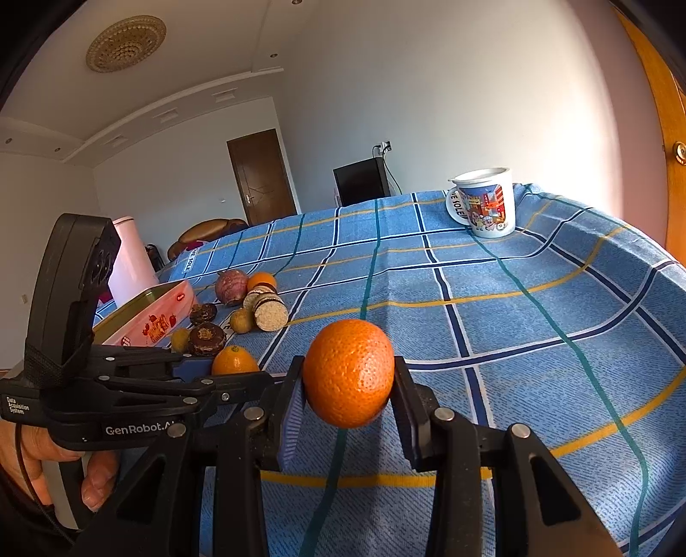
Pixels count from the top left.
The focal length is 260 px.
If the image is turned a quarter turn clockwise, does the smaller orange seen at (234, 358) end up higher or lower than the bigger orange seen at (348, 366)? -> Higher.
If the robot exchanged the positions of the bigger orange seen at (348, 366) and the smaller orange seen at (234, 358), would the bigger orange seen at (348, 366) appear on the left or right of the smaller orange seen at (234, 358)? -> Left.
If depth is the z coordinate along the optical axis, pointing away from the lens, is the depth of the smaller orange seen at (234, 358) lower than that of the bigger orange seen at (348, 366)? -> No.
